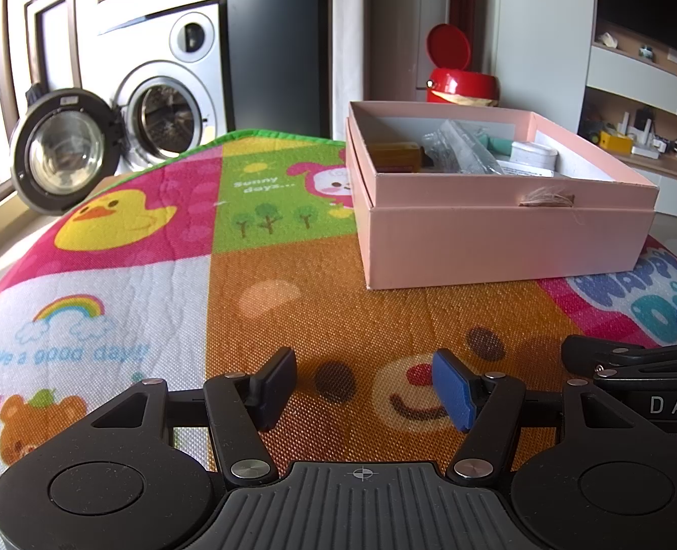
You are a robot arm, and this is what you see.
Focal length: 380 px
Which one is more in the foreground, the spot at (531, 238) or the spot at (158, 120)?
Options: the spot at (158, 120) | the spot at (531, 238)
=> the spot at (531, 238)
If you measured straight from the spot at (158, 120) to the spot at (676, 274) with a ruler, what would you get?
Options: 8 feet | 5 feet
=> 5 feet
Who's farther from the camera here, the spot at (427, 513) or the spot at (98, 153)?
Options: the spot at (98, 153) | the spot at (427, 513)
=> the spot at (98, 153)
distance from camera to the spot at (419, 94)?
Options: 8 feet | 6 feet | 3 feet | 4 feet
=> 4 feet
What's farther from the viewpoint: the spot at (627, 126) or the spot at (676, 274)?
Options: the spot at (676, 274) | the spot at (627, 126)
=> the spot at (627, 126)
